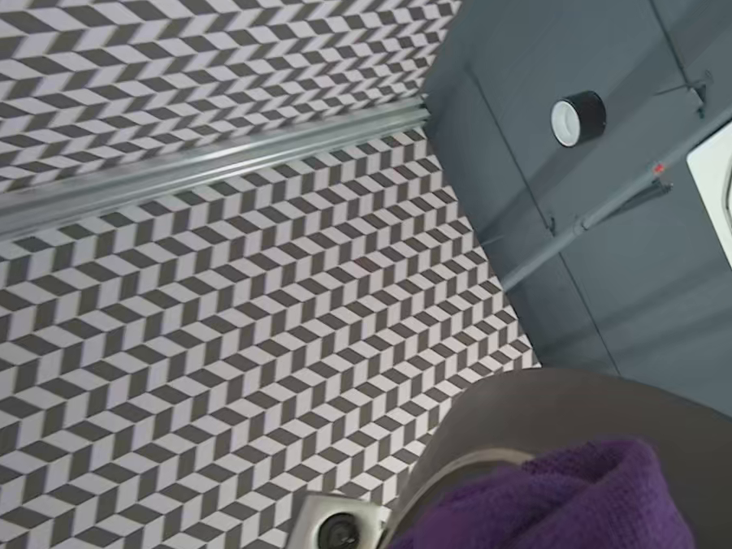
the spot at pixel (302, 209) range from camera: 0.796 m
the spot at pixel (383, 399) range from camera: 0.763 m
the spot at pixel (708, 268) range from camera: 1.645 m
the spot at pixel (30, 251) range from camera: 0.739 m
the spot at pixel (382, 105) range from camera: 0.821 m
the spot at pixel (716, 273) range from camera: 1.626 m
